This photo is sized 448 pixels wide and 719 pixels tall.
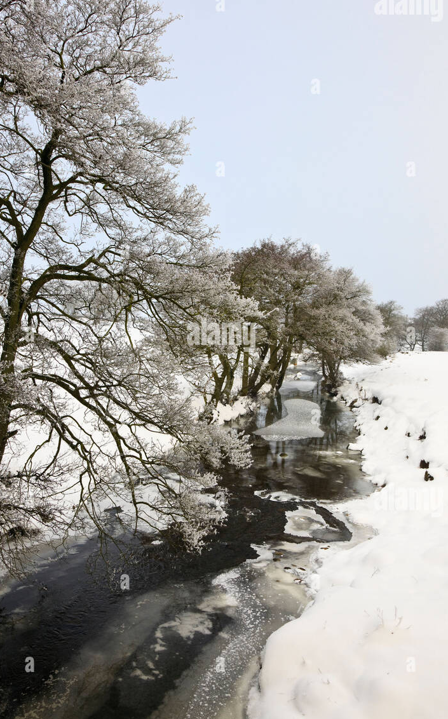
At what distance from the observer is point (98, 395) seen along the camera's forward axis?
7.32 meters

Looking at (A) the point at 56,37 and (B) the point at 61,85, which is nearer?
(B) the point at 61,85

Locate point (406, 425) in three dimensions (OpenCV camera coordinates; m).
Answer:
(7.19, 2.62, 16.73)

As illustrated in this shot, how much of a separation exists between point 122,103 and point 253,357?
534 inches

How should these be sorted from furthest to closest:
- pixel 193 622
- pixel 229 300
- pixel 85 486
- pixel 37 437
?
pixel 37 437, pixel 85 486, pixel 229 300, pixel 193 622

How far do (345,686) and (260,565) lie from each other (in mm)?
3924

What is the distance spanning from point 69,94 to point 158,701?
7683 millimetres

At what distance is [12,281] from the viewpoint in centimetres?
758

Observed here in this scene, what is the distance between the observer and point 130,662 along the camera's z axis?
578 cm

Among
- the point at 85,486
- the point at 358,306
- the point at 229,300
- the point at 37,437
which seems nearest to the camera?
the point at 229,300

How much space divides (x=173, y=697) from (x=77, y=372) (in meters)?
4.94

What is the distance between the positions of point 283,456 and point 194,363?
897 cm

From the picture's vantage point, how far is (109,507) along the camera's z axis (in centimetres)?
1090

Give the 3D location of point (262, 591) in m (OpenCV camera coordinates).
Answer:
(0.67, 4.08, 7.41)

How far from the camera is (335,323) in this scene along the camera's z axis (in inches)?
891

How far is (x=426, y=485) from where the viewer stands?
11.0 m

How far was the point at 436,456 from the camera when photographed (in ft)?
39.8

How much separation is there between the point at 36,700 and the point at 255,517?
6250mm

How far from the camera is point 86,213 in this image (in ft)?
27.5

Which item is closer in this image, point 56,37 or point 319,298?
point 56,37

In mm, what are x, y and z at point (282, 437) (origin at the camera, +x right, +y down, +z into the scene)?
(2627, 3525, 19006)

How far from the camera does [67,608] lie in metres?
6.98

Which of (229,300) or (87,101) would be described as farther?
(229,300)
